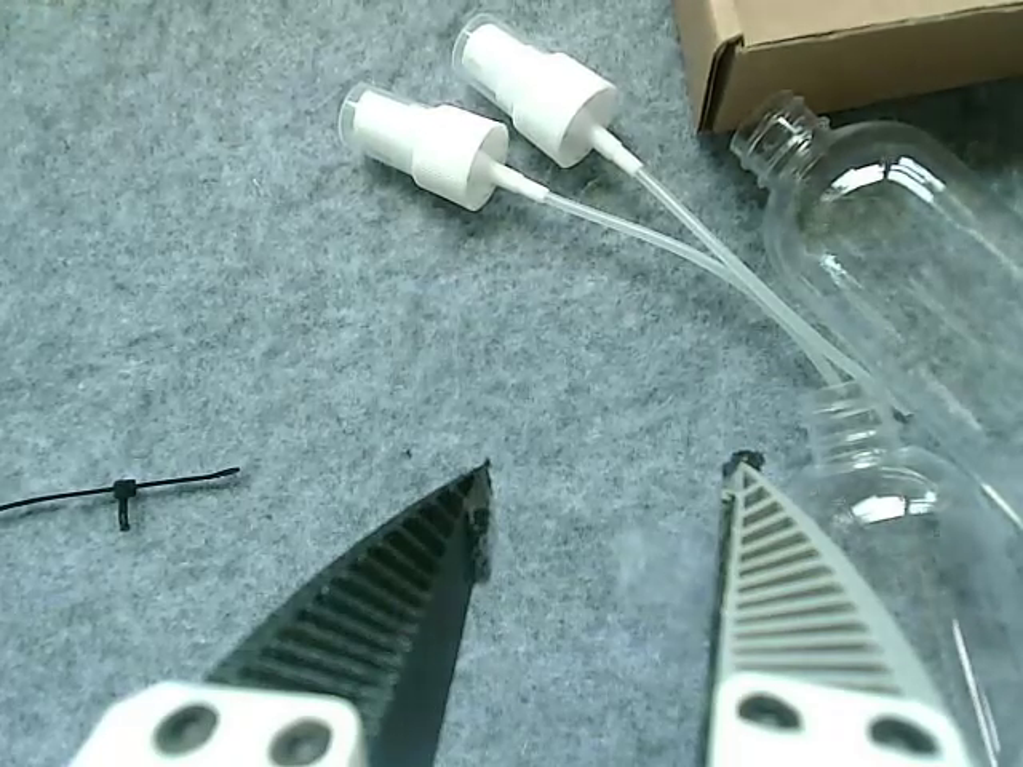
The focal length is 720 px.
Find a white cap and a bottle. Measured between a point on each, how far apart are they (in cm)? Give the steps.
White cap: pixel (449, 147), depth ≈ 17.9 cm
Bottle: pixel (889, 243), depth ≈ 17.7 cm
Gap in the image plane ≈ 11.0 cm
Depth gap = 17.9 - 17.7 = 0.2 cm
Distance = √(gap in the image plane² + depth gap²) = √(11.0² + 0.2²) = 11.0 cm
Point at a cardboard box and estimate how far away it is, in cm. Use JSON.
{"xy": [843, 55], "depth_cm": 15.3}
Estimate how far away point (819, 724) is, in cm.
7.1
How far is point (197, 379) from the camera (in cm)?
20.5
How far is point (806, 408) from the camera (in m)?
0.178
